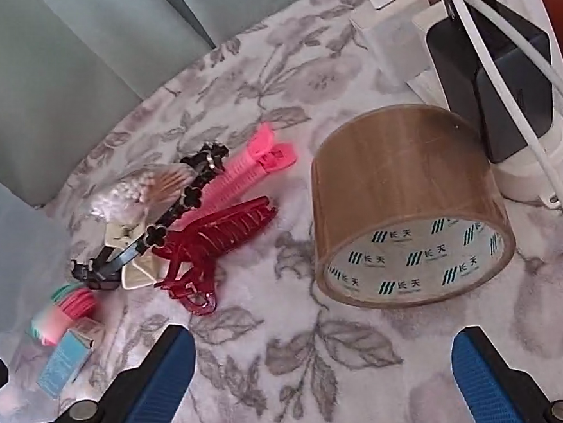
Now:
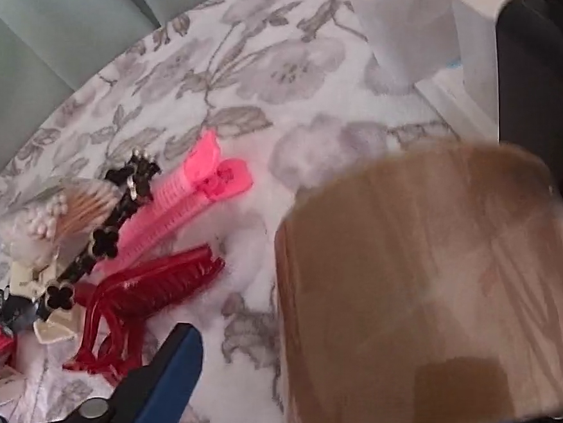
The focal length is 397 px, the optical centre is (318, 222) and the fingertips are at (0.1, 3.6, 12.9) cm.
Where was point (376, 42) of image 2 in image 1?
[377, 57]
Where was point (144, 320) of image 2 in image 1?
[215, 259]
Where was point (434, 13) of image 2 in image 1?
[409, 36]
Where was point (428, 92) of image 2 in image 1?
[416, 88]
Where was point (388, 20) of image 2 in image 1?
[380, 42]
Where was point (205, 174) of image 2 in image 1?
[263, 152]
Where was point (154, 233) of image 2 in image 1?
[224, 197]
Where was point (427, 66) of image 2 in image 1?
[411, 71]
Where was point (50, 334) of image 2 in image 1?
[134, 281]
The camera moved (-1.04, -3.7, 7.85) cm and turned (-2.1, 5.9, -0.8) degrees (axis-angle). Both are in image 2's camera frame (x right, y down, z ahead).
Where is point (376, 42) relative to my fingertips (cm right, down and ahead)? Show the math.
In image 1: (377, 57)
Lens distortion: noticeable, but triangulation still works here
With the camera's turn undone = (377, 57) rotated by (2.1, -5.9, 0.8) degrees = (339, 42)
Parallax in x = 339 − 376 = -37 px
Pixels from centre = 339 − 318 = 21 px
Depth = (focal length × move right − pixels from centre × move ahead) ÷ parallax = (397 × (-1.04) − 21 × 7.85) ÷ (-37) = (-412.88 − 164.85) ÷ (-37) = -577.73 ÷ (-37) = 15.6 cm
Right of the camera ≈ 2.5 cm
Down from the camera ≈ -7.7 cm
Offset = (right, down, depth) − fingertips = (2.5, -7.7, 15.6) − (0.1, 3.6, 12.9) = (2.4, -11.3, 2.7) cm
Between the fingers? no
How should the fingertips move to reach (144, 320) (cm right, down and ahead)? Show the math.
In image 1: (215, 259)
Lens distortion: too large to triangulate
Depth ≈ 19.2 cm
Right of the camera ≈ -9.3 cm
Down from the camera ≈ 5.2 cm
Offset = (right, down, depth) − fingertips = (-9.3, 5.2, 19.2) − (0.1, 3.6, 12.9) = (-9.4, 1.6, 6.3) cm
Between the fingers? no
